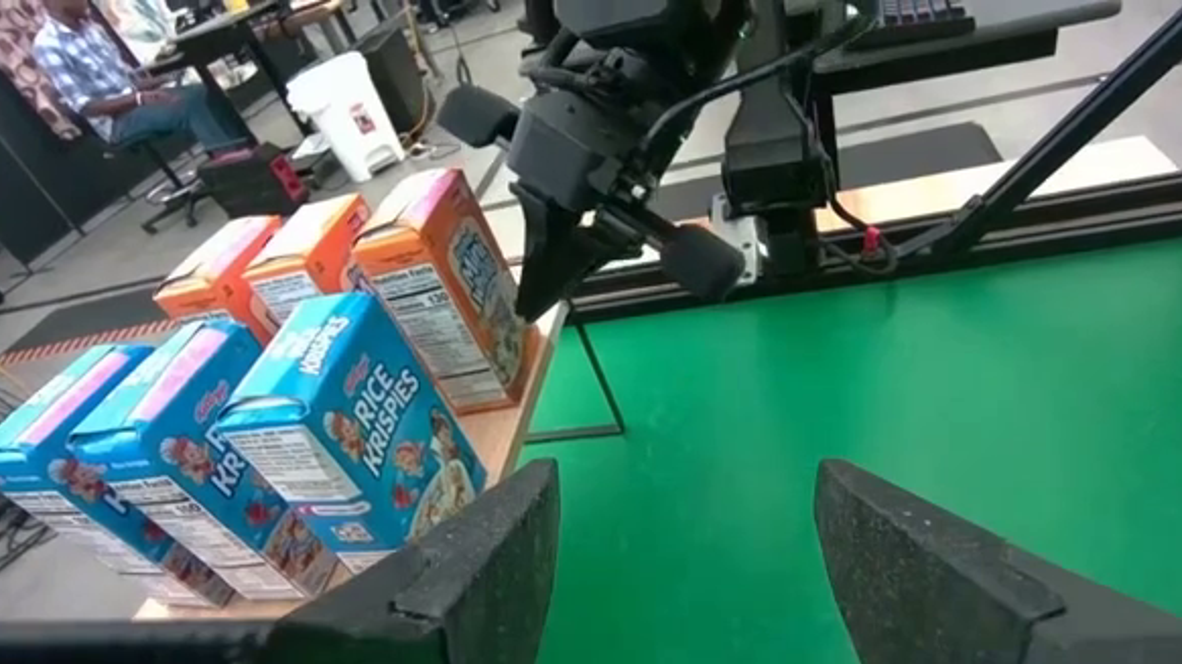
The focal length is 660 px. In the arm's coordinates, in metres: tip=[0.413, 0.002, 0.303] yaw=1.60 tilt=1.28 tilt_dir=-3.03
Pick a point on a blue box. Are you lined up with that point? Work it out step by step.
Blue box: pixel (57, 486)
Where the gripper would land if lowered straight down: below the picture
Error right in the picture ~ -0.273 m
Error up in the picture ~ 0.112 m
Picture right, in the arm's axes = (cos(yaw), sin(yaw)) = (cos(1.60), sin(1.60)) = (-0.029, 1.000)
Picture up, in the arm's axes = (-sin(yaw), cos(yaw)) = (-1.000, -0.029)
Move = error right * picture right + error up * picture up = -0.273 * (-0.029, 1.000) + 0.112 * (-1.000, -0.029) = (-0.104, -0.276) m
Target = tip + move = (0.413, 0.002) + (-0.104, -0.276) = (0.309, -0.274) m
Length of the move = sqrt((-0.104)**2 + (-0.276)**2) = 0.295 m
Lined up (within 0.02 m)? 0.295 >= 0.02, so no
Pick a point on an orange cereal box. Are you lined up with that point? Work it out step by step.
Orange cereal box: pixel (301, 267)
Where the gripper would land if lowered straight down: below the picture
Error right in the picture ~ -0.193 m
Error up in the picture ~ 0.223 m
Picture right, in the arm's axes = (cos(yaw), sin(yaw)) = (cos(1.60), sin(1.60)) = (-0.029, 1.000)
Picture up, in the arm's axes = (-sin(yaw), cos(yaw)) = (-1.000, -0.029)
Move = error right * picture right + error up * picture up = -0.193 * (-0.029, 1.000) + 0.223 * (-1.000, -0.029) = (-0.217, -0.199) m
Target = tip + move = (0.413, 0.002) + (-0.217, -0.199) = (0.196, -0.197) m
Length of the move = sqrt((-0.217)**2 + (-0.199)**2) = 0.294 m
Lined up (within 0.02 m)? 0.294 >= 0.02, so no
